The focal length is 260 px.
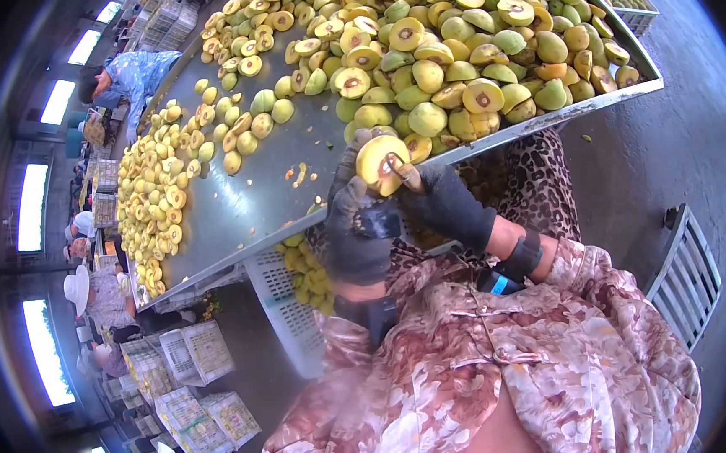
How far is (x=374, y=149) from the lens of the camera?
0.272 m

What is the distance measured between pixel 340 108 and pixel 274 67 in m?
0.322

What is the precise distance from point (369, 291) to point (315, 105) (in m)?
0.430

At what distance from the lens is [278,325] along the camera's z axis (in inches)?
29.99

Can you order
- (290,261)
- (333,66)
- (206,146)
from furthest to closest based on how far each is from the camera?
(290,261) > (206,146) > (333,66)

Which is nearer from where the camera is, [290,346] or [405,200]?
[405,200]

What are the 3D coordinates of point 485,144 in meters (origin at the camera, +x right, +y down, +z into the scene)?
(0.190, -0.130, 0.357)

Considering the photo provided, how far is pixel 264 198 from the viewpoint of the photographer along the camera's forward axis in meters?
0.586

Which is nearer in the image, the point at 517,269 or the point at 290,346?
the point at 517,269

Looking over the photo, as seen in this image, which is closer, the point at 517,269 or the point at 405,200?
the point at 517,269

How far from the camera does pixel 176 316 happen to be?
4.115ft

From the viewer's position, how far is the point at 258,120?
0.549m

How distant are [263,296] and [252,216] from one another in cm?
30.4

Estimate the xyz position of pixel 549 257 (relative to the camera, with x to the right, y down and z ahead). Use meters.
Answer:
(0.211, 0.036, 0.237)

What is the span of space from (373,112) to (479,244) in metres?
0.289

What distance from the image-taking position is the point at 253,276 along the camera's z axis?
2.540ft

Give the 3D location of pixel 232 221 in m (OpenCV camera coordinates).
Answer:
(-0.352, -0.015, 0.633)

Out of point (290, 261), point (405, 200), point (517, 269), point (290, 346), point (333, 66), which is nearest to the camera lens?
point (517, 269)

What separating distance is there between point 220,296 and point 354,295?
1124 mm

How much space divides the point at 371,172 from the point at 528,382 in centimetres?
24.9

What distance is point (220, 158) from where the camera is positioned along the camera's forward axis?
65.4 cm

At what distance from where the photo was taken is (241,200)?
2.026ft

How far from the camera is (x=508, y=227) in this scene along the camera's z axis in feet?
0.847
